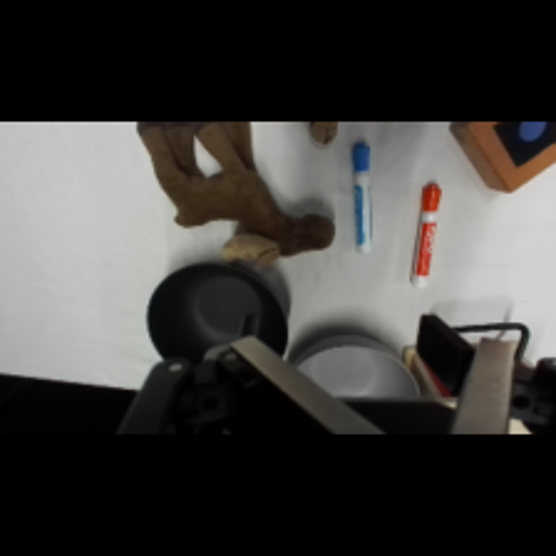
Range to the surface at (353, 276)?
391 millimeters
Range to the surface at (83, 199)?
384 millimeters
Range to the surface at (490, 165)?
296 millimeters
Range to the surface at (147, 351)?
469 millimeters
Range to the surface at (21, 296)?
450 millimeters
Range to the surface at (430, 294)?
390 millimeters
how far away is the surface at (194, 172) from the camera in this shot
349 millimeters
